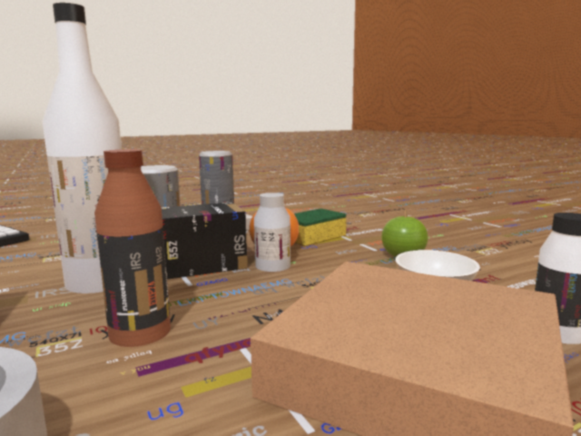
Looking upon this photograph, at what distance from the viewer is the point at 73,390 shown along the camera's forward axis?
306 millimetres

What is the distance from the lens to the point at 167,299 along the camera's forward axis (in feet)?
1.256

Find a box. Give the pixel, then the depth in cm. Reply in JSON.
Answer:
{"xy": [204, 239], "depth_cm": 52.0}

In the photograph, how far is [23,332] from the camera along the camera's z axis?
388 mm

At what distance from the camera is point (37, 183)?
1.298 m

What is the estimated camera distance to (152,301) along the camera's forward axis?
36.3cm

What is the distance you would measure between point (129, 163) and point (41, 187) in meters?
1.043

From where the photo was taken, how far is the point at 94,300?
0.457m

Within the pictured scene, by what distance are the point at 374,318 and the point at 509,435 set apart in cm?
11.2

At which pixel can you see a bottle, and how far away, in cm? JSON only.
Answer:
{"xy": [77, 150], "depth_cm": 44.0}

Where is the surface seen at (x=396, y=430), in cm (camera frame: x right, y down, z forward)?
(6.0, 12.1, 24.9)

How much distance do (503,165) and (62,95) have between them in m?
1.568

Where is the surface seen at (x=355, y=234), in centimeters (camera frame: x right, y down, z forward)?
(10.5, 2.7, 70.2)

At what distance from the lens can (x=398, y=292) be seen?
0.358 m

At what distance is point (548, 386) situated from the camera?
0.233 metres

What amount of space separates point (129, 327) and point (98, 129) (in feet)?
0.701
